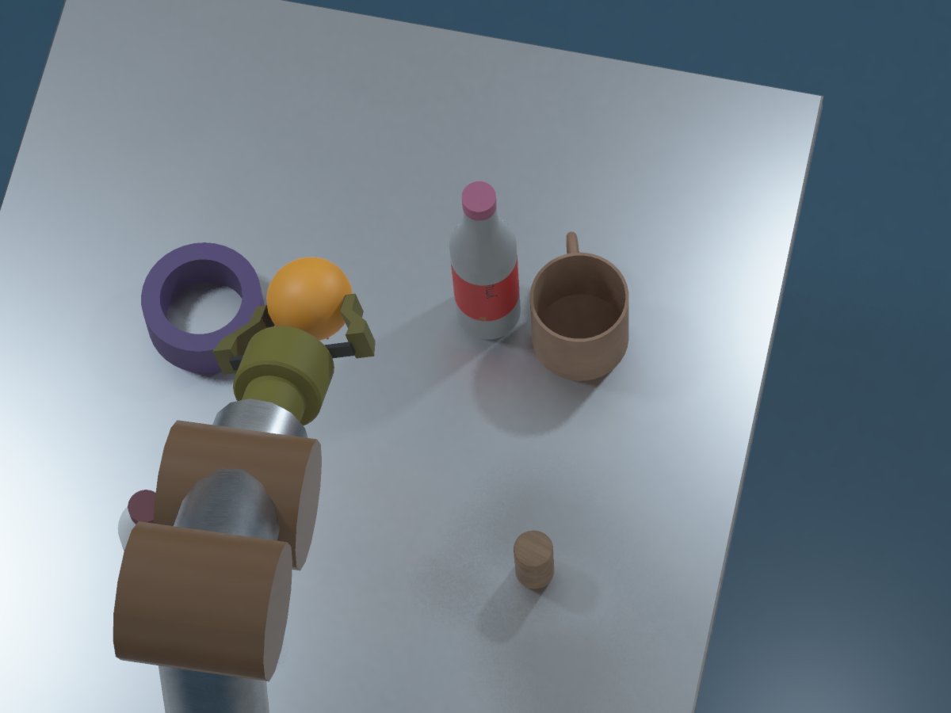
From the camera's viewpoint, the closer of the point at (826, 650) and the cylinder at (533, 559) is the cylinder at (533, 559).
Along the camera's viewing axis, the mug at (579, 314) is 10.7 feet out.
Looking through the camera, the bottle at (484, 266) is about 10.2 feet away.
Ranking the point at (597, 200) and the point at (124, 642) by depth, the farther comes out as the point at (597, 200).
Of the point at (503, 299) and the point at (149, 546), the more distant from the viewpoint is the point at (503, 299).
The distance between the lens and the point at (220, 608) is 8.5 feet.
The camera is separated from the point at (195, 658) by 8.5 feet.
The direct distance between the mug at (579, 314) and the cylinder at (533, 559) works out to 0.9 feet.
